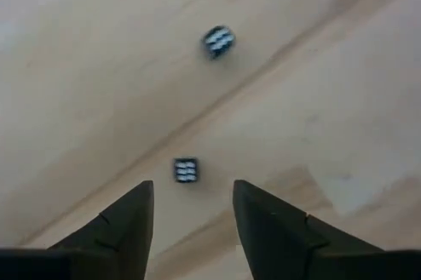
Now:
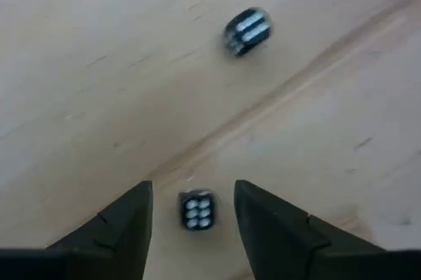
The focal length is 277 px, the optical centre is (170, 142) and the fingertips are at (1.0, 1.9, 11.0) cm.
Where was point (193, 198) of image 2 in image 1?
[182, 161]
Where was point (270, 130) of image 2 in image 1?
[240, 111]
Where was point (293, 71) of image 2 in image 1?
[254, 67]
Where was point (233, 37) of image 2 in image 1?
[207, 47]
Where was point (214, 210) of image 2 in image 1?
[197, 168]
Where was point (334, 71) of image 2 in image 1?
[286, 66]
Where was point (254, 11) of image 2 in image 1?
[221, 28]
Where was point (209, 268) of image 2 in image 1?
[196, 210]
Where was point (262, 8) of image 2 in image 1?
[226, 25]
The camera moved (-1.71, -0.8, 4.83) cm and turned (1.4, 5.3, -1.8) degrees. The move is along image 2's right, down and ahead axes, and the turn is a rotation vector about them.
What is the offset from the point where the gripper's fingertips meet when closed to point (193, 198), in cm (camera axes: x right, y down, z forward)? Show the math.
Match in image 1: (182, 161)
Lens distortion: small
Corrected for the turn = (182, 161) rotated by (-1.4, -5.3, 1.8) degrees = (156, 168)
Parallax in x = 156 - 193 = -37 px
Pixels from centre = 156 - 170 = -14 px
Depth = (focal length * move right - pixels from centre * move ahead) / parallax = (277 * (-1.71) - (-14) * 4.83) / (-37) = (-473.67 - (-67.62)) / (-37) = -406.05 / (-37) = 11.0 cm
Right of the camera = (x - centre x) * depth / focal length = (193 - 170) * 11.0 / 277 = 0.9 cm
Down from the camera = (y - centre y) * depth / focal length = (198 - 142) * 11.0 / 277 = 2.2 cm
Offset = (right, down, depth) - fingertips = (0.9, 2.2, 11.0) - (1.0, 1.9, 11.0) = (-0.1, 0.3, 0.0) cm
If I closed now, would that point be between the fingertips? yes
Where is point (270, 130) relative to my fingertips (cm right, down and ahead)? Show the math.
Match in image 1: (240, 111)
Lens distortion: small
Corrected for the turn = (240, 111) rotated by (-1.4, -5.3, 1.8) degrees = (214, 120)
Parallax in x = 214 - 270 = -56 px
Pixels from centre = 214 - 170 = 44 px
Depth = (focal length * move right - pixels from centre * move ahead) / parallax = (277 * (-1.71) - 44 * 4.83) / (-56) = (-473.67 - 212.52) / (-56) = -686.19 / (-56) = 12.3 cm
Right of the camera = (x - centre x) * depth / focal length = (270 - 170) * 12.3 / 277 = 4.4 cm
Down from the camera = (y - centre y) * depth / focal length = (130 - 142) * 12.3 / 277 = -0.5 cm
Offset = (right, down, depth) - fingertips = (4.4, -0.5, 12.3) - (1.0, 1.9, 11.0) = (3.4, -2.4, 1.3) cm
If I closed now, would that point be between the fingertips? no
